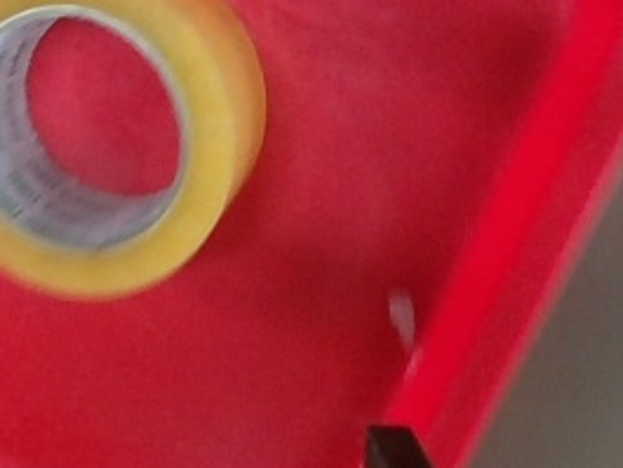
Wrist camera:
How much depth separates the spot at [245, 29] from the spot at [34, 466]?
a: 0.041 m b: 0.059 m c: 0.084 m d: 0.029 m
c
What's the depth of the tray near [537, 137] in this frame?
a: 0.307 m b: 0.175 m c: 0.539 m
a
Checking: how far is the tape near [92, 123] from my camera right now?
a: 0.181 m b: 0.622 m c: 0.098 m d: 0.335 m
d
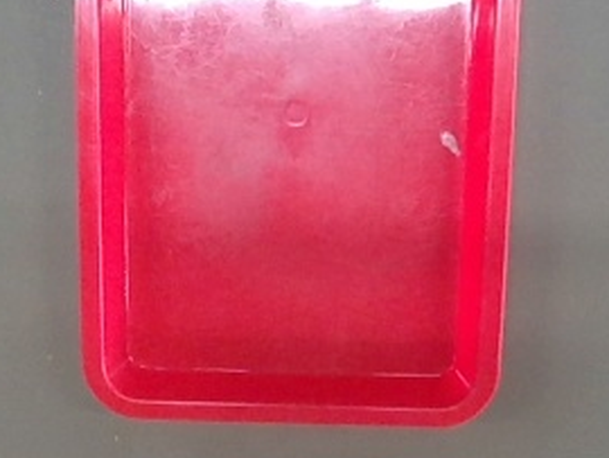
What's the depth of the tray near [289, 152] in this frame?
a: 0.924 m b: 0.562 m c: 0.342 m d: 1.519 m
b
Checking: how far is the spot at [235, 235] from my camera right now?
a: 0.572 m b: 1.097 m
a
